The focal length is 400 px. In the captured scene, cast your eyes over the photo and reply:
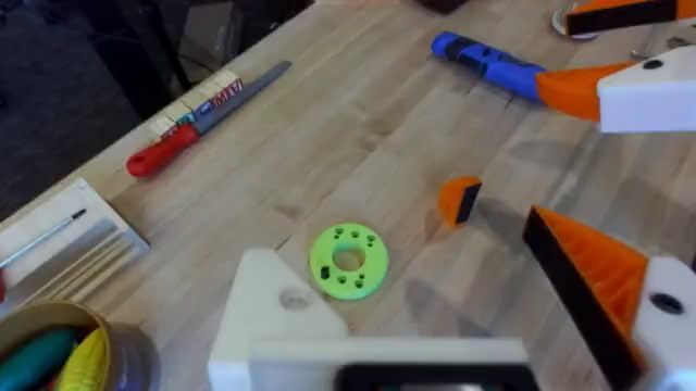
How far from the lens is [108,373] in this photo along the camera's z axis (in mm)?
315

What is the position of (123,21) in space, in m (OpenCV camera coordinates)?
(-0.751, -0.605, 1.342)

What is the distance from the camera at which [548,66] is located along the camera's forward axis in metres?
0.637

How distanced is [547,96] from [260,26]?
2.273 m

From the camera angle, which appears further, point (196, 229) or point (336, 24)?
point (336, 24)

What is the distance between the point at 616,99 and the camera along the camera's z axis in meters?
0.230

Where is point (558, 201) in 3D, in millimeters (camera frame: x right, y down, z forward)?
(267, 2, 495)

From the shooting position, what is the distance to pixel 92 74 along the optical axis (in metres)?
2.113

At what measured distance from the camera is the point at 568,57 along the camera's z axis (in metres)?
0.646

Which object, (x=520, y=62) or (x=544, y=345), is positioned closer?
(x=544, y=345)

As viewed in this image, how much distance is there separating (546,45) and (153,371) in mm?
739

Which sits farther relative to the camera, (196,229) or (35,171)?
(35,171)

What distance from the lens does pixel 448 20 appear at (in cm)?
71.8

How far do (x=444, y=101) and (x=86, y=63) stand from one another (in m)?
2.288

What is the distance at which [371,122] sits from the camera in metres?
0.587

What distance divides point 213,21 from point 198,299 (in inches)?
79.03

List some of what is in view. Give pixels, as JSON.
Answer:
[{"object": "bare white holder", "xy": [266, 310]}]

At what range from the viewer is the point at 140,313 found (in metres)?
0.443
